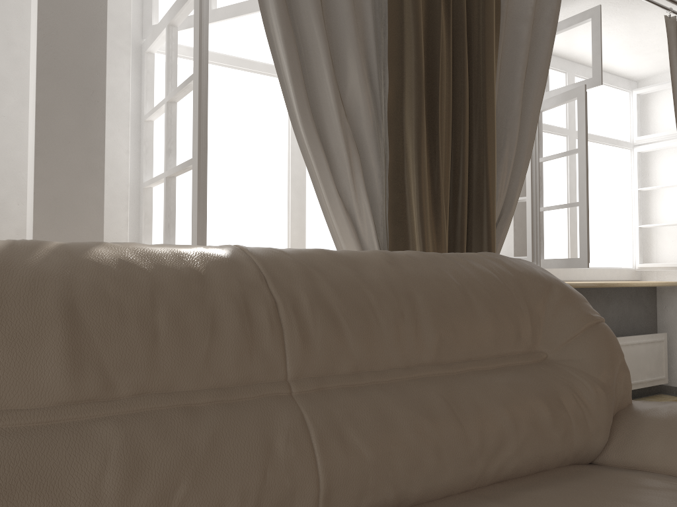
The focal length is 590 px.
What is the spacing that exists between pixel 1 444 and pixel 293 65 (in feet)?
4.70

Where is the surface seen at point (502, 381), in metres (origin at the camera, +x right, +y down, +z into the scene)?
(0.31, 0.24, 1.12)

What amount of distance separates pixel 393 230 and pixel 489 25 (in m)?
0.90

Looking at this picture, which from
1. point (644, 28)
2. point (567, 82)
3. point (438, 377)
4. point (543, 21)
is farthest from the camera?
point (567, 82)

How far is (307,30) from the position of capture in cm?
189

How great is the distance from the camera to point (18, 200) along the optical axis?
6.74 feet

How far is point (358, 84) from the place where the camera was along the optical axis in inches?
77.2

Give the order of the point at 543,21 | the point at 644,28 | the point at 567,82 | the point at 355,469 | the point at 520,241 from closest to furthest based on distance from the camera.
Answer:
the point at 355,469
the point at 543,21
the point at 520,241
the point at 644,28
the point at 567,82

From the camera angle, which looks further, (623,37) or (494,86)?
(623,37)

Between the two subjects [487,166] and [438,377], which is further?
[487,166]

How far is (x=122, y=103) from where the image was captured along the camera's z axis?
88.8 inches

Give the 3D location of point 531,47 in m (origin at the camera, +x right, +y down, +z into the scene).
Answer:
(0.83, -0.89, 2.52)

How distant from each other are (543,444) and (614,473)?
5.6 inches

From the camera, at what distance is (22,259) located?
2.76 feet

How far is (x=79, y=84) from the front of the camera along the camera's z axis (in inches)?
72.1

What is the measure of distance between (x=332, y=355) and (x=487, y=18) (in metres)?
1.70

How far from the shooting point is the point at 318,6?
1.87 meters

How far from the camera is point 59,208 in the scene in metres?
1.79

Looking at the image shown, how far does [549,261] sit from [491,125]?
122cm

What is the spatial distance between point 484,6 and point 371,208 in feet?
2.91

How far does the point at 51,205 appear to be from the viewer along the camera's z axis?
5.84 feet

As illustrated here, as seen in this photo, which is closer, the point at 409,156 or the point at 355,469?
the point at 355,469

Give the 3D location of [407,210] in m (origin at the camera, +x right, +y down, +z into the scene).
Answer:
(0.23, -0.14, 1.98)
